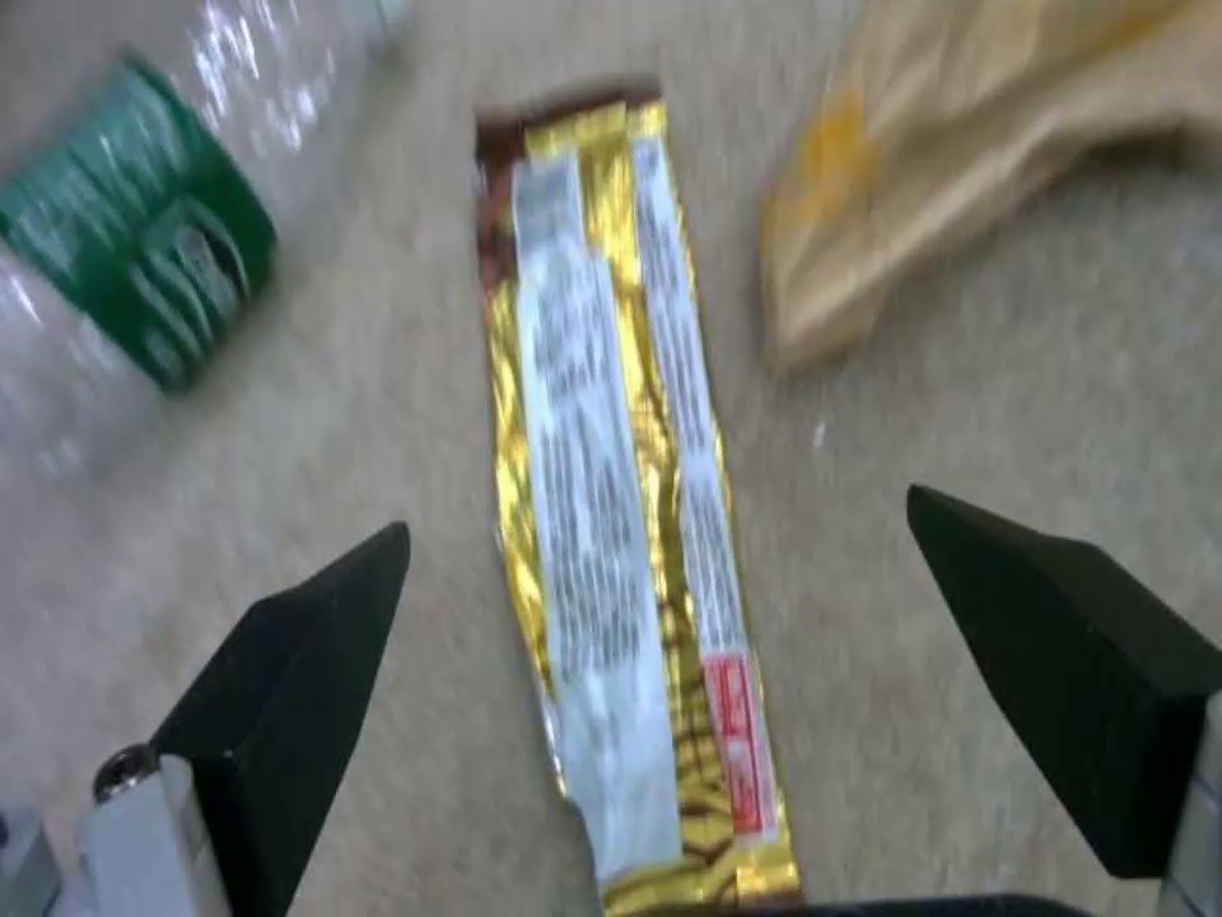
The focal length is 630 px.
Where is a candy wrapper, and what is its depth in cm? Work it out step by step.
Pixel: (612, 492)
Endpoints: (500, 529), (728, 489)
Apparent size = √((728 − 500)² + (529 − 489)²) = 231 px
True size ≈ 6.9 cm
Depth = focal length × true size / apparent size = 630 × 6.9 / 231 = 18.8 cm
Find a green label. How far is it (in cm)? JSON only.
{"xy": [134, 212], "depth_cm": 18.2}
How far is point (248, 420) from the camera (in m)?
0.211
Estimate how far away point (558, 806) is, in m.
0.169
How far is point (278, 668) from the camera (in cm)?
7.9
